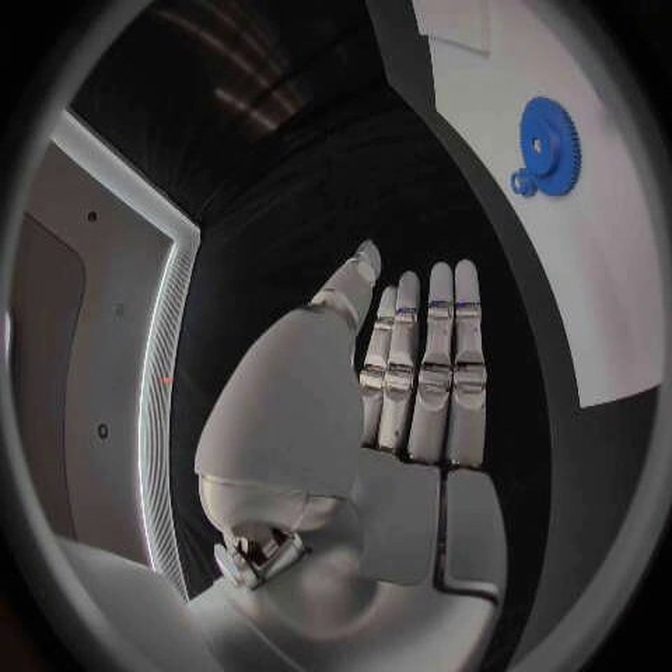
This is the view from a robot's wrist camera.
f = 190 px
whats closer to the camera the surface at [226, 289] or the surface at [422, 203]
Answer: surface at [422, 203]
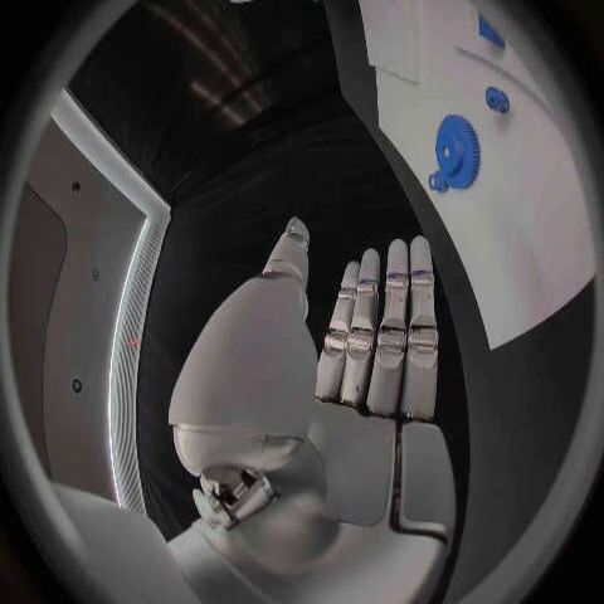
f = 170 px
whats closer to the camera the surface at [167, 306] or the surface at [442, 247]
Answer: surface at [442, 247]
